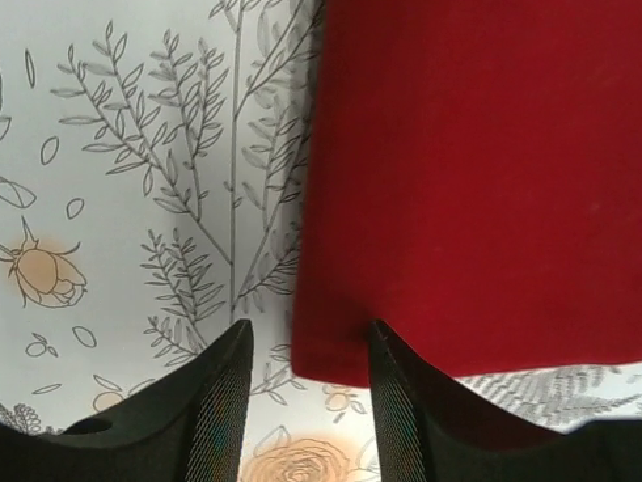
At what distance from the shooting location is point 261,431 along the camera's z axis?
0.580 feet

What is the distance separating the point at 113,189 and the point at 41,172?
1.7 cm

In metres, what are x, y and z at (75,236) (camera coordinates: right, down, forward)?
(-0.065, -0.001, 0.135)

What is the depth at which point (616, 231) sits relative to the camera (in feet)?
0.540

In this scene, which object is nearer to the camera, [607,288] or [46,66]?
[46,66]

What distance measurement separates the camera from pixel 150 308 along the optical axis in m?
0.148

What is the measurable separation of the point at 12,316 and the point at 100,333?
0.023 m

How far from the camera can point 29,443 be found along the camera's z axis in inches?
1.54

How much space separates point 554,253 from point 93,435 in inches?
5.69

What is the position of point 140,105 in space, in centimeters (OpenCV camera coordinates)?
(-4.4, -3.3, 12.6)

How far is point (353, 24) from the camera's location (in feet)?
0.416

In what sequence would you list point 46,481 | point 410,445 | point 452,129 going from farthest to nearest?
point 452,129 > point 410,445 > point 46,481

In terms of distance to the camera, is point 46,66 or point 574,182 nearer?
point 46,66

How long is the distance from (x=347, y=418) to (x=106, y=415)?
11.9 centimetres

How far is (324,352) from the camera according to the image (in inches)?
6.48

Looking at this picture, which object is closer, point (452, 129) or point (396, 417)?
point (396, 417)

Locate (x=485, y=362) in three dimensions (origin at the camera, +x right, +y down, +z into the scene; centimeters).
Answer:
(5.7, 4.2, 17.9)

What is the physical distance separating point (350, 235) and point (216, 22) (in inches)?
2.57

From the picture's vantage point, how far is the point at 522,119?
5.65 inches

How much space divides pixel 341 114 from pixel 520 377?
0.128 metres

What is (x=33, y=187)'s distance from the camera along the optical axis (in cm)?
12.8

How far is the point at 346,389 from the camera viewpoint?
0.585 feet

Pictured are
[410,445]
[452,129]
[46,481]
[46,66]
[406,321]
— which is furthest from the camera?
[406,321]
